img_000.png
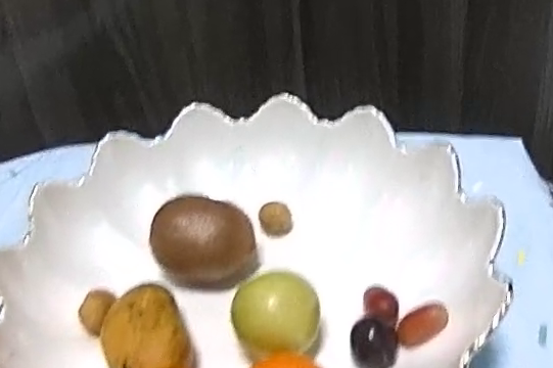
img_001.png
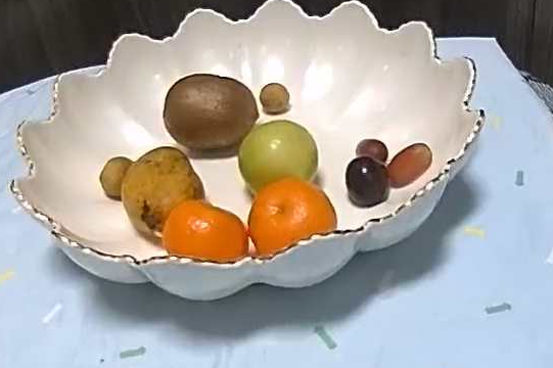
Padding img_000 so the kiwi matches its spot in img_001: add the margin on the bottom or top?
Bottom.
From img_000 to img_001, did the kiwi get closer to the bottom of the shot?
No.
